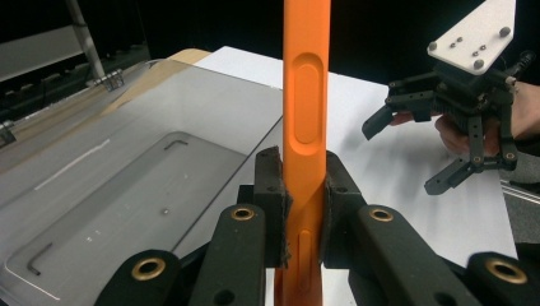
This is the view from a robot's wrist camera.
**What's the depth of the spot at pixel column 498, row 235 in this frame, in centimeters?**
Roughly 27.2cm.

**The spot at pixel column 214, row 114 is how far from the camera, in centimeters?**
Roughly 32.5cm.

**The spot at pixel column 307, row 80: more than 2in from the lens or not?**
Yes.

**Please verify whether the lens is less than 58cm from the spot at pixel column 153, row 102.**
Yes.

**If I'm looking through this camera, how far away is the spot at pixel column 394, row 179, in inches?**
Roughly 12.7in.

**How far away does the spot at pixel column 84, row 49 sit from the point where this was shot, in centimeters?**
Roughly 142.3cm.

